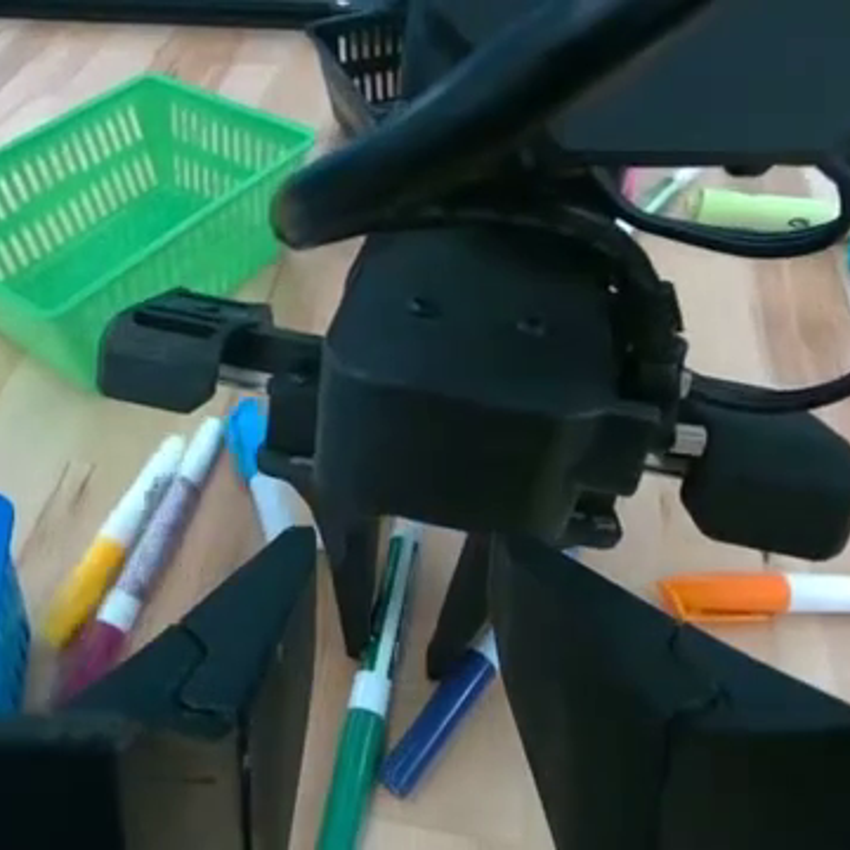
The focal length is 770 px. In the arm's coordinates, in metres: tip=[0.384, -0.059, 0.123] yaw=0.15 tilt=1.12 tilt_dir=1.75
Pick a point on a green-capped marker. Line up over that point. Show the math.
Green-capped marker: pixel (362, 744)
Where the gripper would land: (411, 843)
Error right in the picture ≈ -0.012 m
Error up in the picture ≈ 0.024 m
Picture right, in the arm's axes = (cos(yaw), sin(yaw)) = (cos(0.15), sin(0.15)) = (0.989, 0.149)
Picture up, in the arm's axes = (-sin(yaw), cos(yaw)) = (-0.149, 0.989)
Move = error right · picture right + error up · picture up = -0.012 · (0.989, 0.149) + 0.024 · (-0.149, 0.989) = (-0.015, 0.022) m
New position = tip + move = (0.384, -0.059) + (-0.015, 0.022) = (0.369, -0.037) m
Distance to move = √((-0.015)² + 0.022²) = 0.027 m
Lined up to begin with (within 0.02 m)? 0.027 ≥ 0.02, so no
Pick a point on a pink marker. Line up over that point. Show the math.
Pink marker: pixel (109, 622)
Where the gripper would land: (411, 843)
Error right in the picture ≈ -0.092 m
Error up in the picture ≈ 0.065 m
Picture right, in the arm's axes = (cos(yaw), sin(yaw)) = (cos(0.15), sin(0.15)) = (0.989, 0.149)
Picture up, in the arm's axes = (-sin(yaw), cos(yaw)) = (-0.149, 0.989)
Move = error right · picture right + error up · picture up = -0.092 · (0.989, 0.149) + 0.065 · (-0.149, 0.989) = (-0.101, 0.051) m
New position = tip + move = (0.384, -0.059) + (-0.101, 0.051) = (0.283, -0.008) m
Distance to move = √((-0.101)² + 0.051²) = 0.113 m
Lined up to begin with (within 0.02 m)? 0.113 ≥ 0.02, so no
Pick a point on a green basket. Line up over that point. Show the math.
Green basket: pixel (105, 213)
Where the gripper would land: (411, 843)
Error right in the picture ≈ -0.134 m
Error up in the picture ≈ 0.282 m
Picture right, in the arm's axes = (cos(yaw), sin(yaw)) = (cos(0.15), sin(0.15)) = (0.989, 0.149)
Picture up, in the arm's axes = (-sin(yaw), cos(yaw)) = (-0.149, 0.989)
Move = error right · picture right + error up · picture up = -0.134 · (0.989, 0.149) + 0.282 · (-0.149, 0.989) = (-0.175, 0.259) m
New position = tip + move = (0.384, -0.059) + (-0.175, 0.259) = (0.209, 0.200) m
Distance to move = √((-0.175)² + 0.259²) = 0.313 m
Lined up to begin with (within 0.02 m)? 0.313 ≥ 0.02, so no
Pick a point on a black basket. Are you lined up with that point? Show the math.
Black basket: pixel (357, 38)
Where the gripper would land: (411, 843)
Error right in the picture ≈ -0.003 m
Error up in the picture ≈ 0.407 m
Picture right, in the arm's axes = (cos(yaw), sin(yaw)) = (cos(0.15), sin(0.15)) = (0.989, 0.149)
Picture up, in the arm's axes = (-sin(yaw), cos(yaw)) = (-0.149, 0.989)
Move = error right · picture right + error up · picture up = -0.003 · (0.989, 0.149) + 0.407 · (-0.149, 0.989) = (-0.064, 0.402) m
New position = tip + move = (0.384, -0.059) + (-0.064, 0.402) = (0.320, 0.343) m
Distance to move = √((-0.064)² + 0.402²) = 0.407 m
Lined up (within 0.02 m)? 0.407 ≥ 0.02, so no
